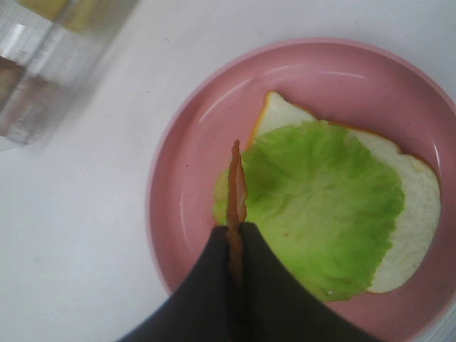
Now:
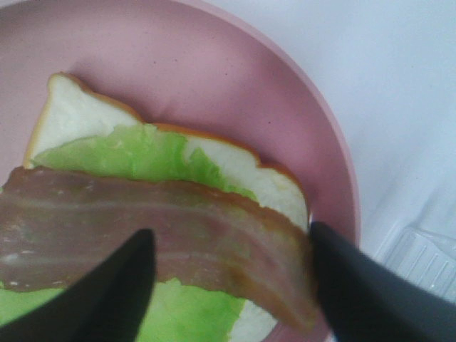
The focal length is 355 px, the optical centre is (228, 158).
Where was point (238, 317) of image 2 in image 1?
[380, 262]
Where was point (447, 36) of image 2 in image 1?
out of view
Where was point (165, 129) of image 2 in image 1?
[333, 124]
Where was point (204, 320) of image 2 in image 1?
[355, 259]
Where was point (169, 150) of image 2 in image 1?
[335, 137]
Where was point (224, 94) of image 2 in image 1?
[373, 103]
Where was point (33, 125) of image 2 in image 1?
[251, 122]
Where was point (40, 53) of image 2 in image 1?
[259, 79]
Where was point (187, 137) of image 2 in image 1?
[348, 130]
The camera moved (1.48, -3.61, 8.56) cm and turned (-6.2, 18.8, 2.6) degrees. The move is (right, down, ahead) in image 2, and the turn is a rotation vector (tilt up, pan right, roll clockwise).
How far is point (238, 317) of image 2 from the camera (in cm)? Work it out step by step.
In image 1: (380, 262)
Lens distortion: small
With the camera's turn undone = (380, 262) rotated by (6.2, -18.8, -2.6) degrees = (256, 211)
Shift in y = 211 - 317 = -106 px
Pixels from centre = 211 - 158 = 53 px
Depth = (focal length · move down - pixels from centre · move ahead) / shift = (355 · (-3.61) - 53 · 8.56) / (-106) = (-1281.55 - 453.68) / (-106) = -1735.23 / (-106) = 16.4 cm
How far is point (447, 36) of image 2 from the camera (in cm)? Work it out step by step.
In image 1: out of view, so can't triangulate
Depth ≈ 20.7 cm
